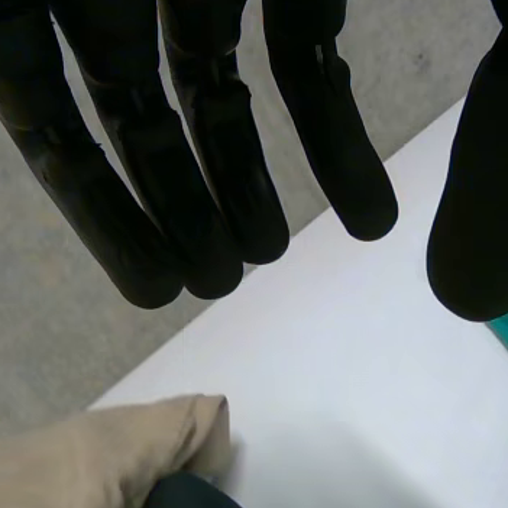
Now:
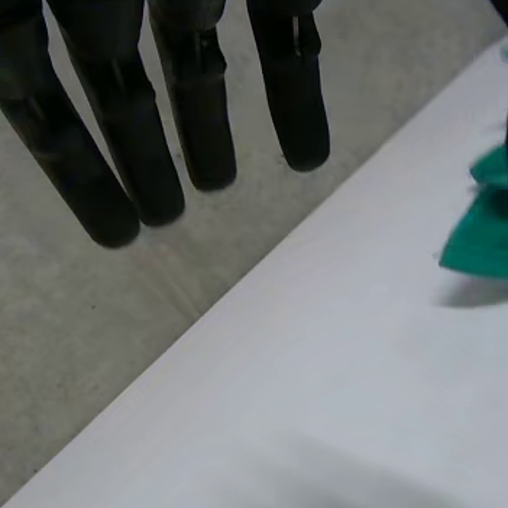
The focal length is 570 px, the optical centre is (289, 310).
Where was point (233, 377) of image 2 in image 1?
[365, 250]
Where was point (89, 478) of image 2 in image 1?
[238, 324]
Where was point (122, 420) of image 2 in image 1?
[263, 283]
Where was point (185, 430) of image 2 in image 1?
[323, 289]
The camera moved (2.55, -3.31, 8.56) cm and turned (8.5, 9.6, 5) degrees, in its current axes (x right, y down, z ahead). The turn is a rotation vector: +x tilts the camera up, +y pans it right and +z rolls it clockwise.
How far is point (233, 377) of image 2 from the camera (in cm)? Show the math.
In image 1: (365, 250)
Lens distortion: small
Without the rotation = (365, 250) rotated by (-8.5, -9.6, -5) degrees = (267, 333)
Shift in y = 333 - 377 = -44 px
Pixels from centre = 333 - 310 = 23 px
Depth = (focal length * move down - pixels from centre * move ahead) / shift = (570 * (-3.31) - 23 * 8.56) / (-44) = (-1886.7 - 196.88) / (-44) = -2083.58 / (-44) = 47.4 cm
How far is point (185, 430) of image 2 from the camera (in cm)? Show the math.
In image 1: (323, 289)
Lens distortion: small
Without the rotation = (323, 289) rotated by (-8.5, -9.6, -5) degrees = (229, 375)
Shift in y = 375 - 430 = -55 px
Pixels from centre = 375 - 310 = 65 px
Depth = (focal length * move down - pixels from centre * move ahead) / shift = (570 * (-3.31) - 65 * 8.56) / (-55) = (-1886.7 - 556.4) / (-55) = -2443.1 / (-55) = 44.4 cm
